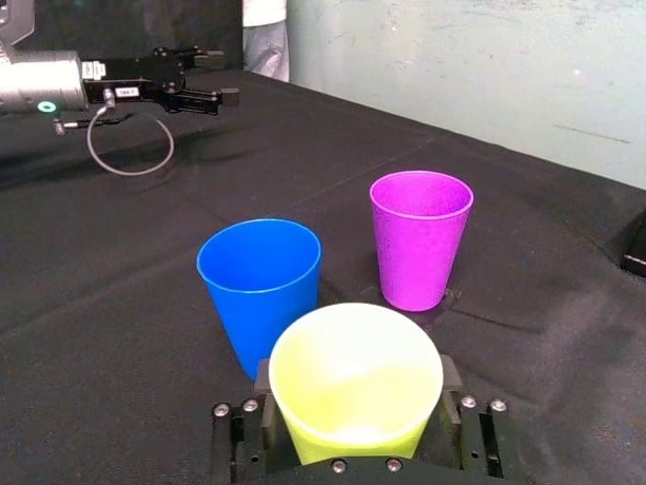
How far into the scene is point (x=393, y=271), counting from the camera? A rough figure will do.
around 27 cm
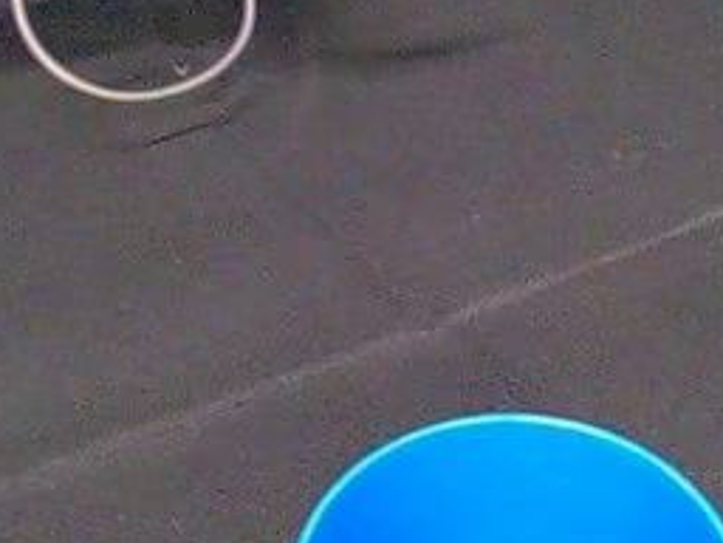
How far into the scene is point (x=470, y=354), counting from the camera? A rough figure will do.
around 31 cm
